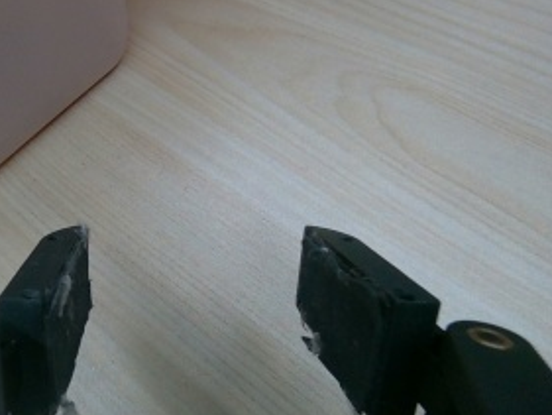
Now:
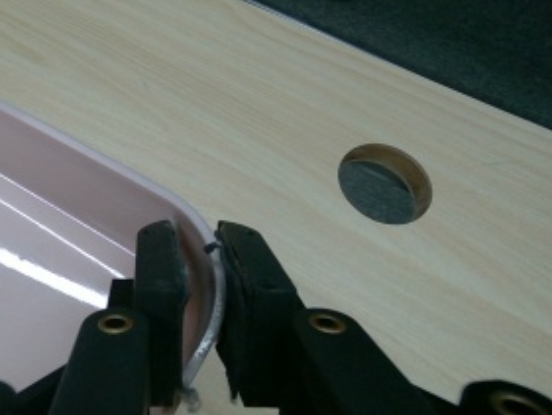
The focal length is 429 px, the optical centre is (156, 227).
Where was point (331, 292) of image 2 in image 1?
out of view
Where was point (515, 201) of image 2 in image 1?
out of view
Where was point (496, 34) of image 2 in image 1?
out of view
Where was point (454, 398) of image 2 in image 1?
out of view
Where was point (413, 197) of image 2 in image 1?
out of view
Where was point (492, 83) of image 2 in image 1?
out of view
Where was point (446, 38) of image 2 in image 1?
out of view
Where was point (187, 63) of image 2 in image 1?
out of view
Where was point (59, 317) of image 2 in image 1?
out of view
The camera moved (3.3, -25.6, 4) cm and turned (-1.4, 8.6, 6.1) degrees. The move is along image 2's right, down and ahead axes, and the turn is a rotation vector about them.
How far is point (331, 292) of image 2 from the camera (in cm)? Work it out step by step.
In image 1: out of view, so can't triangulate
Depth by eye ≈ 20.2 cm
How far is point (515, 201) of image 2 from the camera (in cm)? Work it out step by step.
In image 1: out of view, so can't triangulate
Depth by eye ≈ 22.4 cm
